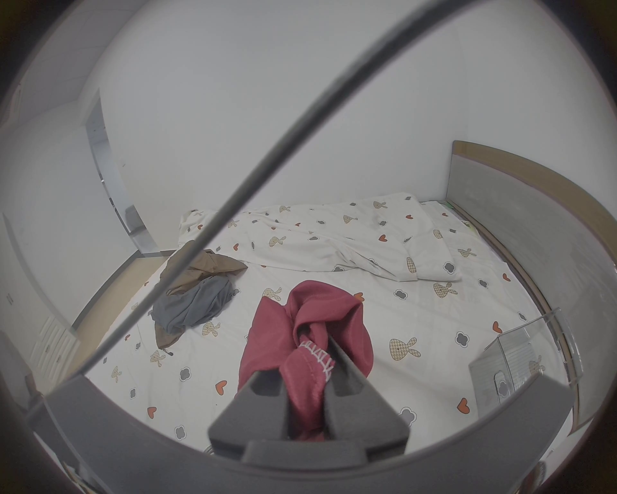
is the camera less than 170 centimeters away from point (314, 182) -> Yes.
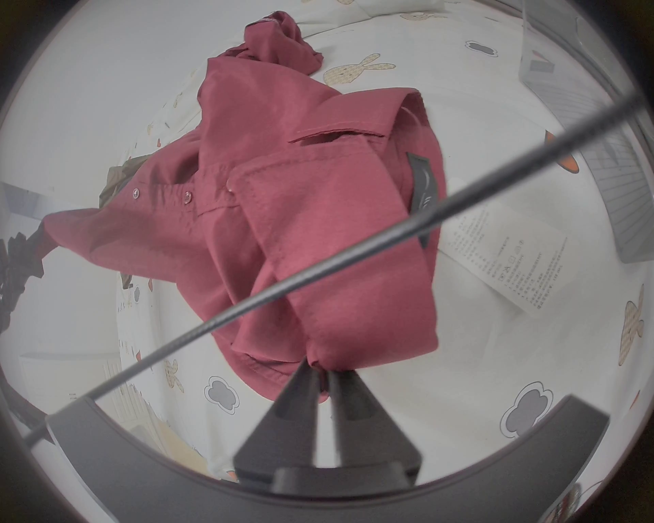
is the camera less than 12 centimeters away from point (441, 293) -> Yes.
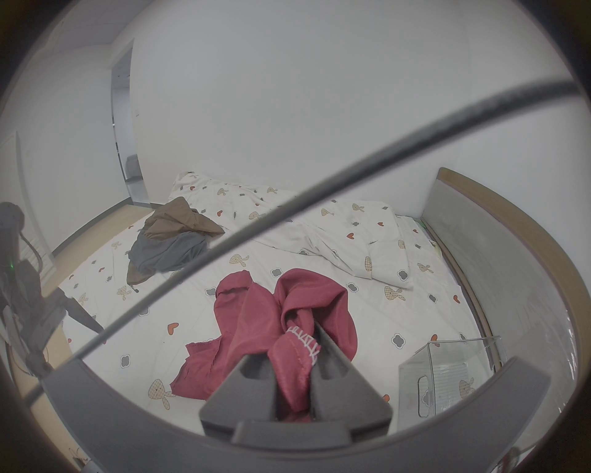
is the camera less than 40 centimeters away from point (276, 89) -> No.
